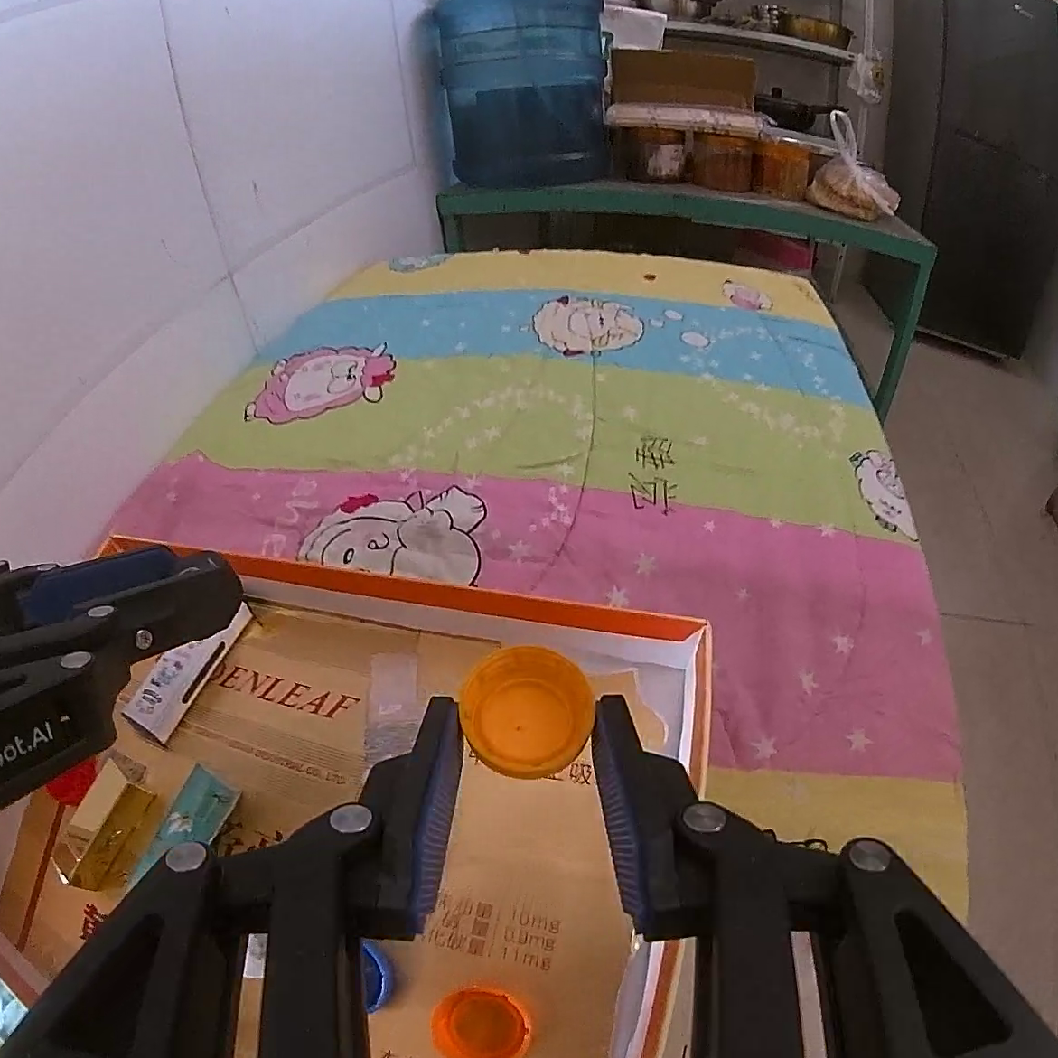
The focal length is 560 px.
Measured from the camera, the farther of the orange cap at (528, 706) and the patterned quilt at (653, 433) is the patterned quilt.
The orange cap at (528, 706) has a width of 1.1 in.
